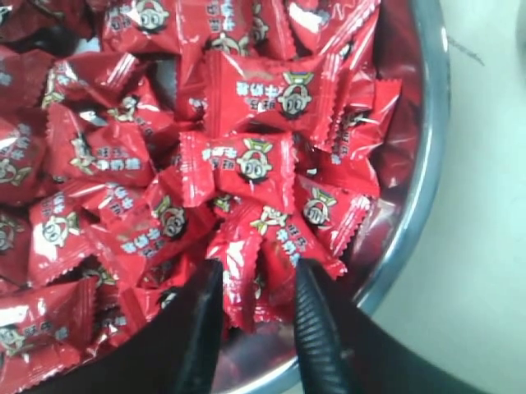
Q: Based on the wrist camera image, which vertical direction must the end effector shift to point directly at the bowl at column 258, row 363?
Down.
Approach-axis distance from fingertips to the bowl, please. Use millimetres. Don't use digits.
Twenty-two millimetres.
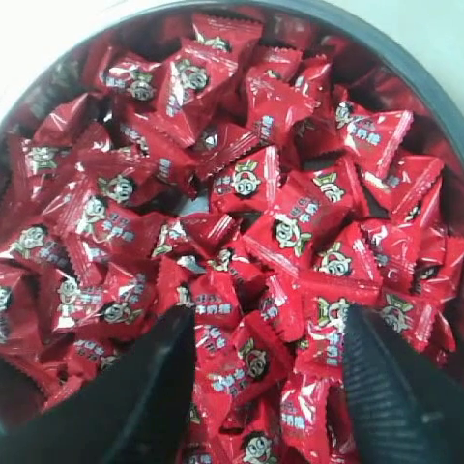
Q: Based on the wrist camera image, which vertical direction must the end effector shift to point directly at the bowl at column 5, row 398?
Down.
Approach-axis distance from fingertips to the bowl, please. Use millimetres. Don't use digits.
Seventy millimetres.
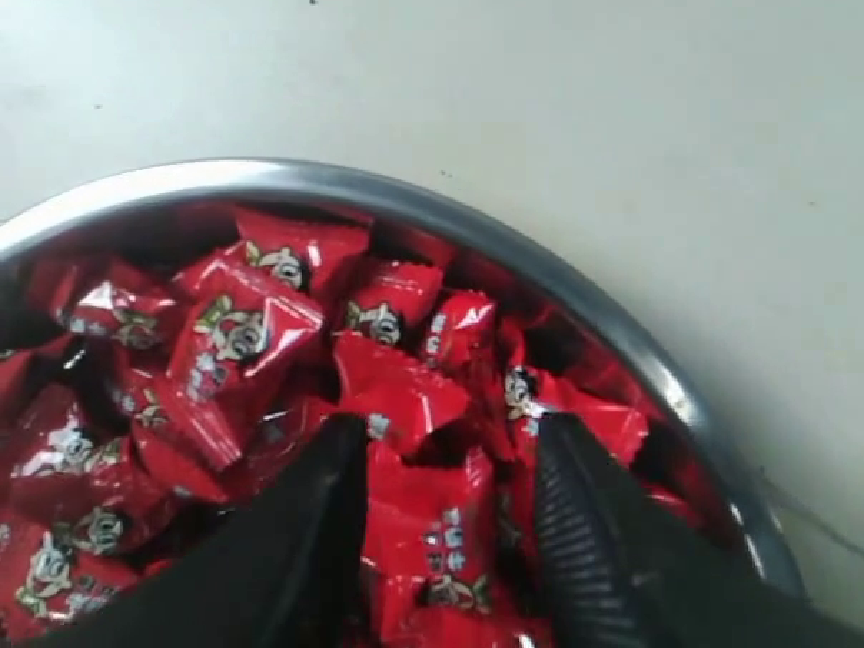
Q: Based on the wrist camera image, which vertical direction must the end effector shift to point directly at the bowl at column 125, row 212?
Up.
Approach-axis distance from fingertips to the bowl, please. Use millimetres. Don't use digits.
Fifty millimetres.
